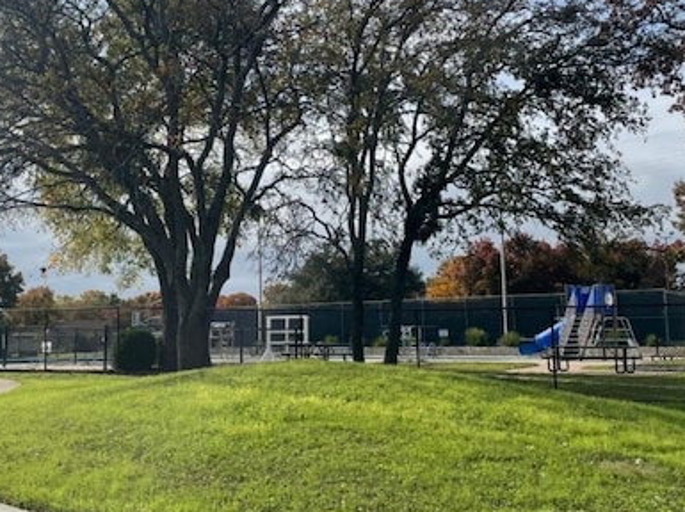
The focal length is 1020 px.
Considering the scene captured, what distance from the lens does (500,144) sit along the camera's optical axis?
25.3 metres

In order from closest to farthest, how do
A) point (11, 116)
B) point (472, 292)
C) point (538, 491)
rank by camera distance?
point (538, 491) → point (11, 116) → point (472, 292)

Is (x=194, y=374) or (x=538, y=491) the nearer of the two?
(x=538, y=491)

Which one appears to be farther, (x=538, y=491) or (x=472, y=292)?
(x=472, y=292)

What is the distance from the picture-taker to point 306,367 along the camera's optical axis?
1470 cm

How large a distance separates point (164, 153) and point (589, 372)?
12.2 metres

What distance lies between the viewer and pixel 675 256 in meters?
37.2

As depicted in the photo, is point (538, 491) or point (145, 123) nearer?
point (538, 491)

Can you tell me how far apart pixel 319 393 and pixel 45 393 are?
803cm

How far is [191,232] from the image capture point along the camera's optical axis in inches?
1023

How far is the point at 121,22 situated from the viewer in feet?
83.6

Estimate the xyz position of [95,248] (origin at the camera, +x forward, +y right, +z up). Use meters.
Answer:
(33.31, -8.20, 0.26)

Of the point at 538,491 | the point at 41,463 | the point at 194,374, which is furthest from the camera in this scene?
the point at 194,374

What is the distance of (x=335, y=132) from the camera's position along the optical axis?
24005 mm

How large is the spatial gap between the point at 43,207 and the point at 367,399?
1693 cm

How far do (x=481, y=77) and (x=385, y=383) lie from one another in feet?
42.0

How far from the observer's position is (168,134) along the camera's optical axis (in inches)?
962

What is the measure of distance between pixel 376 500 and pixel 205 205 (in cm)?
1830

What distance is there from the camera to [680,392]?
19069mm

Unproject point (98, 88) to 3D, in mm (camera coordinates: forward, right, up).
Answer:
(24692, -6032, 4162)

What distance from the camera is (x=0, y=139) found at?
888 inches

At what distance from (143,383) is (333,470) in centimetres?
751

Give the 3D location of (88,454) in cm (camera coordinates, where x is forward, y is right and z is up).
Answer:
(1086, -273, -213)
